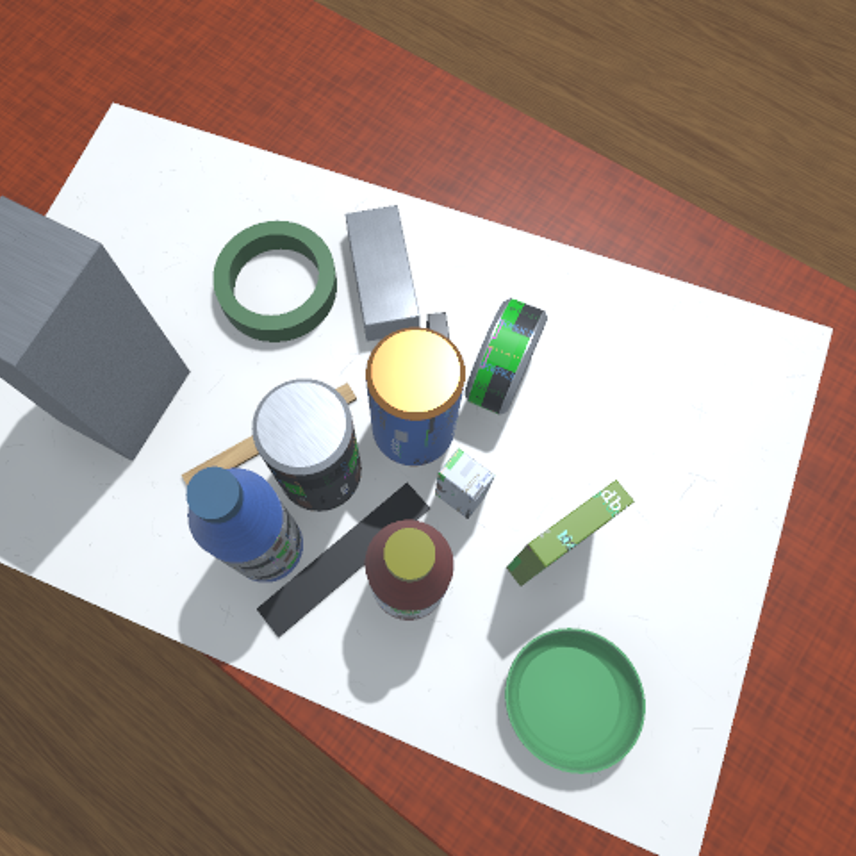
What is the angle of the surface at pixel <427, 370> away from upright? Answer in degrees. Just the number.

90

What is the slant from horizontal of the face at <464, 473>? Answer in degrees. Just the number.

0

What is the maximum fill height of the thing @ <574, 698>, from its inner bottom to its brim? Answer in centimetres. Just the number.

2.0

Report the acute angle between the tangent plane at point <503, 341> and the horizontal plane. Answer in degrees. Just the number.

11

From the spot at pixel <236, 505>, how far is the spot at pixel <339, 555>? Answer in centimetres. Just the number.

17.9

